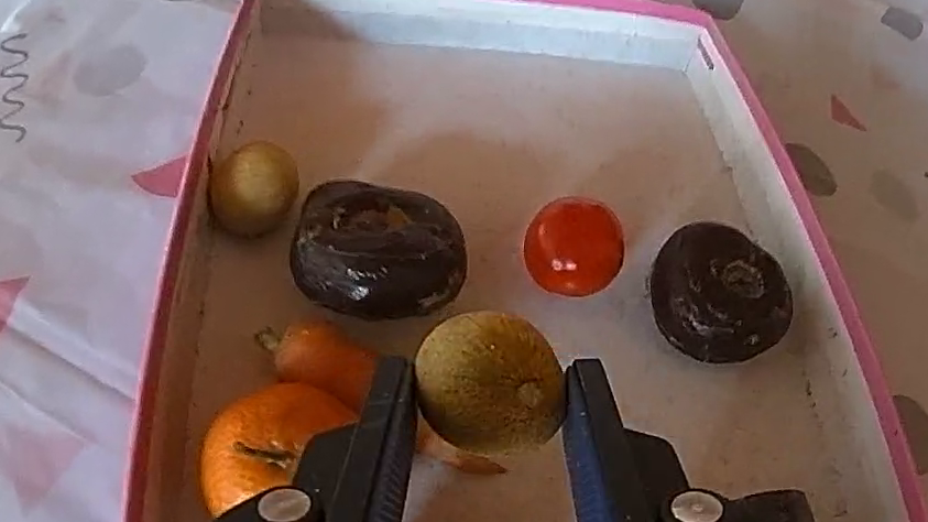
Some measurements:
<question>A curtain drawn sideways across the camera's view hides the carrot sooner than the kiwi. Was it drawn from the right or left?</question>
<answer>Left</answer>
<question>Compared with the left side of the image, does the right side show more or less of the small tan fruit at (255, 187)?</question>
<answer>Less</answer>
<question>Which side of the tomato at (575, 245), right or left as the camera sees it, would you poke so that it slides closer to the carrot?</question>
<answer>Right</answer>
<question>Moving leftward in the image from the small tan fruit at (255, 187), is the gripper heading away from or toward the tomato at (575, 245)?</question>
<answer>Away from</answer>
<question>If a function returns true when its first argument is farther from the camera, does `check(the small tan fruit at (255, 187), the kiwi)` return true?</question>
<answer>Yes</answer>
